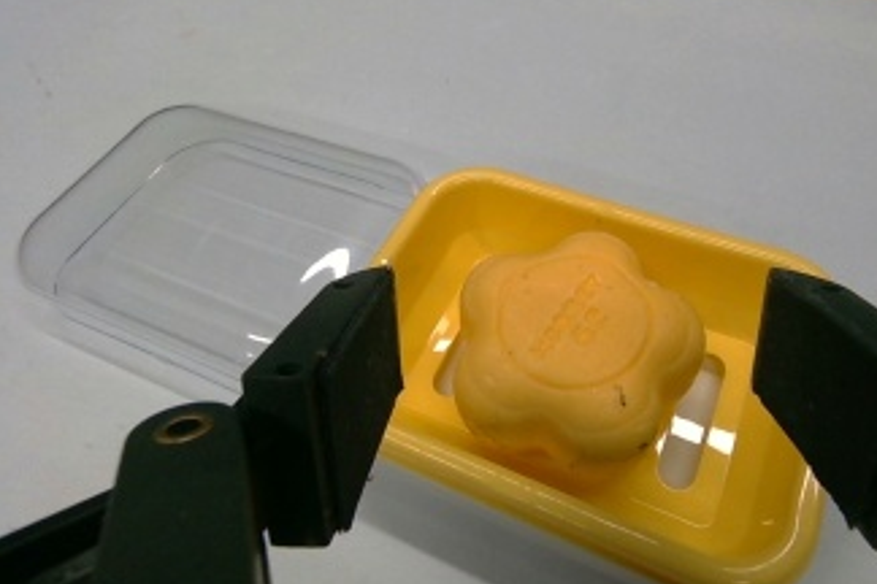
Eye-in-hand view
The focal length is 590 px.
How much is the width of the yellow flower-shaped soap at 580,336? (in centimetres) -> 6.0 centimetres.
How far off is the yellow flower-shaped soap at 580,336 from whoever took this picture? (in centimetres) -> 14.2 centimetres.
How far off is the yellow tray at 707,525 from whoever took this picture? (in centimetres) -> 15.4 centimetres.
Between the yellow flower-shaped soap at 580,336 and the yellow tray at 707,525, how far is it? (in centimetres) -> 6.3 centimetres.
